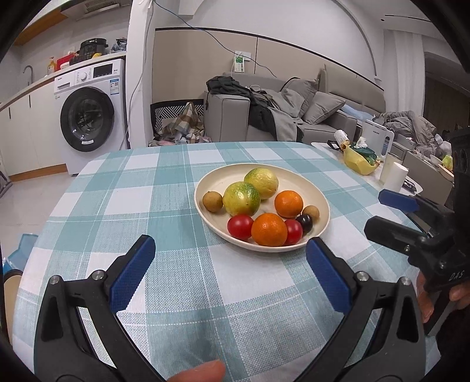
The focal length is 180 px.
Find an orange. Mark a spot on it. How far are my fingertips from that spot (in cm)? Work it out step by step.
Where the fingertips would meet: at (229, 231), depth: about 13.1 cm
Orange: at (268, 228), depth: about 18.3 cm
Forward = object depth - fingertip depth = 18.3 - 13.1 = 5.2 cm
Right of the fingertips: about 4.0 cm
Down from the fingertips: about 1.1 cm
Distance = sqrt(forward^2 + right^2 + down^2) = sqrt(5.2^2 + 4.0^2 + 1.1^2) = 6.7 cm
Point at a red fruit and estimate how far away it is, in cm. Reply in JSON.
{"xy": [294, 227], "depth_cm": 20.5}
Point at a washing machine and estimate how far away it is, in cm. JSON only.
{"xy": [90, 94], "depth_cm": 87.4}
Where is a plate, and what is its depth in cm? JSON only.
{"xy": [221, 178], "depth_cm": 32.3}
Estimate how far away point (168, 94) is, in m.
1.727
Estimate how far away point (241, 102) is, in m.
1.121
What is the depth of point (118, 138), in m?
1.209
